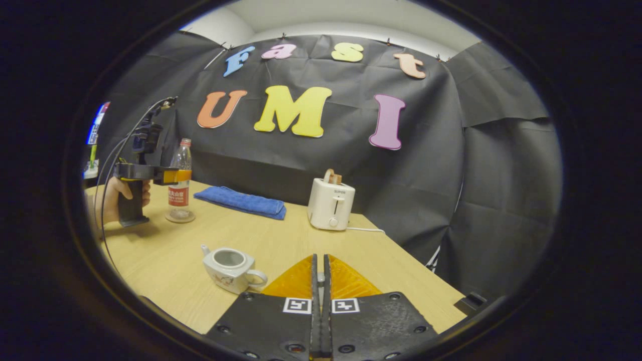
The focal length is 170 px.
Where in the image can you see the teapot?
(230, 263)

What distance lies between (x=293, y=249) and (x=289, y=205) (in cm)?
40.7

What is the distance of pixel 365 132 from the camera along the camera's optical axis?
2.160ft

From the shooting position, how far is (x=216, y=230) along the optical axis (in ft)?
1.18

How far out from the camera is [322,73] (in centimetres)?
63.6

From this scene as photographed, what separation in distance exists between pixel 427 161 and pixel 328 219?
55.8 cm

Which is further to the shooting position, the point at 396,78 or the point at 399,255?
the point at 396,78

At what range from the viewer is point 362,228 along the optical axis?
58.9 cm

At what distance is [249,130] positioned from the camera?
27.87 inches

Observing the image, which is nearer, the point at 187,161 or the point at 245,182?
the point at 187,161

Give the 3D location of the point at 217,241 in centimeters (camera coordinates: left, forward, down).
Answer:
(22.4, 31.1, 11.8)

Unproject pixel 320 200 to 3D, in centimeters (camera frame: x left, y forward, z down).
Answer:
(-1.4, 53.5, 1.9)

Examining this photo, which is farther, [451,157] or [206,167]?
[206,167]

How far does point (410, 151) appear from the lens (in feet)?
2.13

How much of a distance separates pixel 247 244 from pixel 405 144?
74.7cm

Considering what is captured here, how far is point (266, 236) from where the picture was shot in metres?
0.41

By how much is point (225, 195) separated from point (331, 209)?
420mm

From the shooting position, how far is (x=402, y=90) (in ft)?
1.92
